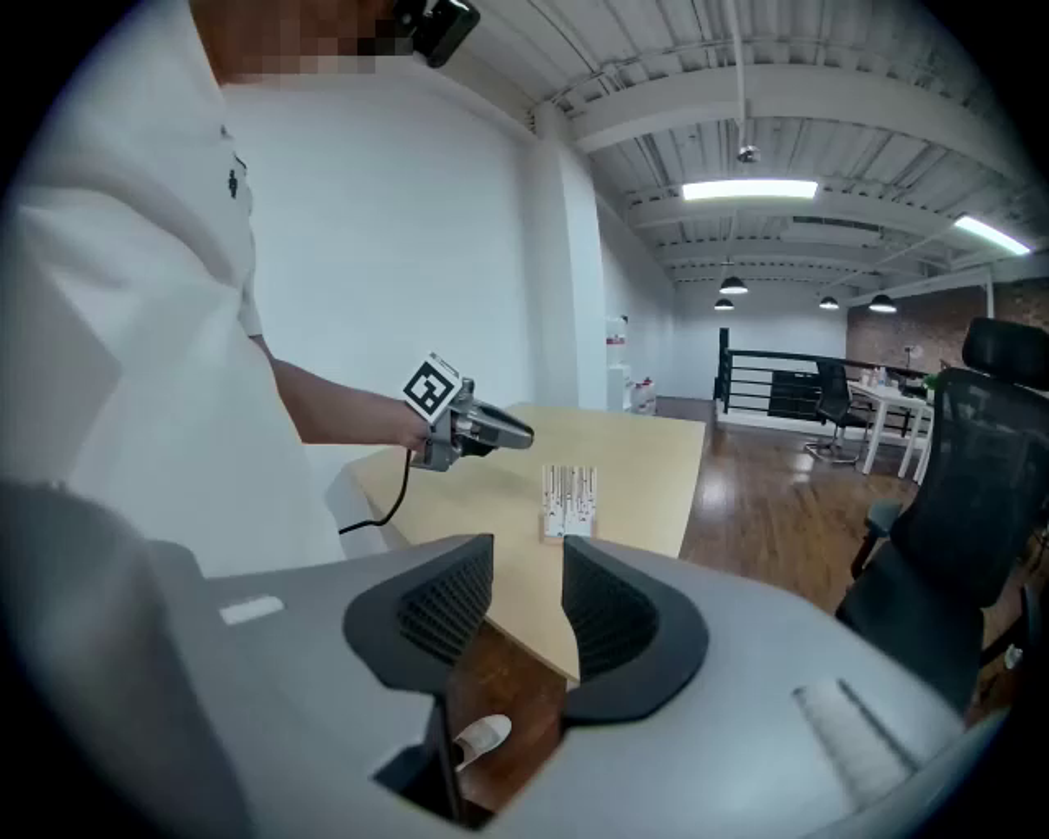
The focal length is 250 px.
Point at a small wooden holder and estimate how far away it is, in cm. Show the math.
Location: (566, 526)
Opposite edges: (543, 502), (595, 502)
Apparent size = 595 - 543 = 52 px
Real size ≈ 9.3 cm
Distance from the camera = focal length · real size / apparent size = 250 · 9.3 / 52 = 44.7 cm
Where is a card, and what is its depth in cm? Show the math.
Location: (571, 490)
Opposite edges: (543, 502), (595, 502)
Apparent size = 595 - 543 = 52 px
Real size ≈ 9.3 cm
Distance from the camera = focal length · real size / apparent size = 250 · 9.3 / 52 = 44.7 cm
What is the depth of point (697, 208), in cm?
205.0
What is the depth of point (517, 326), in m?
1.396
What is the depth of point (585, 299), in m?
1.515
